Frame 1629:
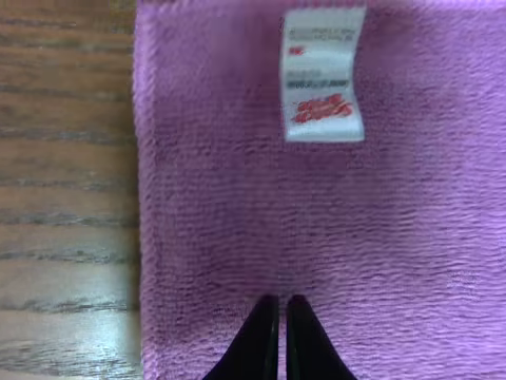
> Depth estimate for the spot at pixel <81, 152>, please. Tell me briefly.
Around 9.6cm.
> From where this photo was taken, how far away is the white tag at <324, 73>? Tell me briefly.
Estimated at 9.7cm.
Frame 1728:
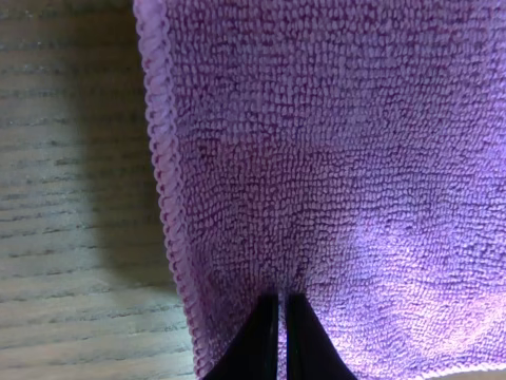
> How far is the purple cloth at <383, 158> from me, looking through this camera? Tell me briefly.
Depth: 7.6cm.
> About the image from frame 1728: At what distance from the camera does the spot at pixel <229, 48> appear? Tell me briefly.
6.4cm from the camera.
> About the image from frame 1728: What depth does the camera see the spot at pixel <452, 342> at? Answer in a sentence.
The depth is 10.2cm.
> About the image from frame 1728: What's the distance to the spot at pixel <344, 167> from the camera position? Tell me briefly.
Maybe 7.6cm.
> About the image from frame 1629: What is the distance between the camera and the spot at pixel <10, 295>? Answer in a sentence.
The depth is 9.8cm.
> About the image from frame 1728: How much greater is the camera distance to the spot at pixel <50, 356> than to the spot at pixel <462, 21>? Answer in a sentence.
The spot at pixel <50, 356> sits 3.1cm further back.
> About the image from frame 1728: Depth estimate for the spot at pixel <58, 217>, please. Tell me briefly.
Roughly 7.8cm.
